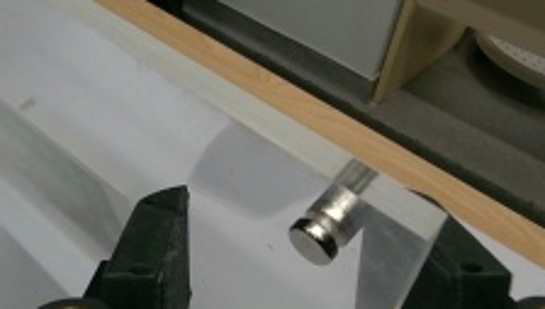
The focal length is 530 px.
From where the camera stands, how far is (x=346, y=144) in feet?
1.554

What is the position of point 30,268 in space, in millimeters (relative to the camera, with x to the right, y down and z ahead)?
(-151, 71, 316)

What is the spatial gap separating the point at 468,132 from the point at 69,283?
146.4 centimetres

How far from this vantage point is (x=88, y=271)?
0.321 metres

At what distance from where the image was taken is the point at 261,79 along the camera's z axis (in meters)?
0.549

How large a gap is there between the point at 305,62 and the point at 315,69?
0.132 ft

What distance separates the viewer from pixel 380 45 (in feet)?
5.037

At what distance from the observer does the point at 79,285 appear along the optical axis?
31.2cm

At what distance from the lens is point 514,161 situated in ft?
4.978

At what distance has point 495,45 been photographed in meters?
1.789

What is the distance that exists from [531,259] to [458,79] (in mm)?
1496

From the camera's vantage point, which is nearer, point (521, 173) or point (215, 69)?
point (215, 69)

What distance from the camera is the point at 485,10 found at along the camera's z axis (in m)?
1.358

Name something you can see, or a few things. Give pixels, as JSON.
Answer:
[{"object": "metal standoff", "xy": [317, 237]}, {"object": "clear panel", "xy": [86, 86]}]

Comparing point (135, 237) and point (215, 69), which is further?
point (215, 69)

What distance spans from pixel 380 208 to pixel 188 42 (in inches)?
20.69

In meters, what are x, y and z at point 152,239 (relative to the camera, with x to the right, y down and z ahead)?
(-0.019, 0.013, 0.081)

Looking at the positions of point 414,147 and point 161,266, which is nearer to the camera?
point 161,266
